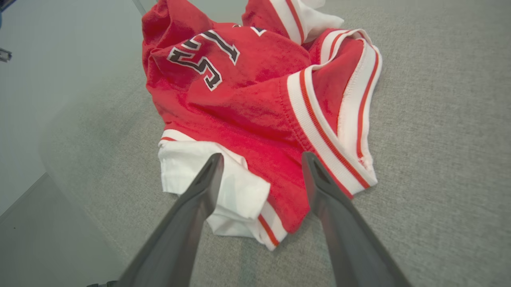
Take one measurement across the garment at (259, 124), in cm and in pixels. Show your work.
Physical size ≈ 18.5 cm
Opposite edges: (165, 124), (368, 124)
Apparent size = 368 − 165 = 203 px
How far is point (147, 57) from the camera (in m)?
0.223
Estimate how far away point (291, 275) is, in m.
0.121
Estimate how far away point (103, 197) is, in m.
0.209
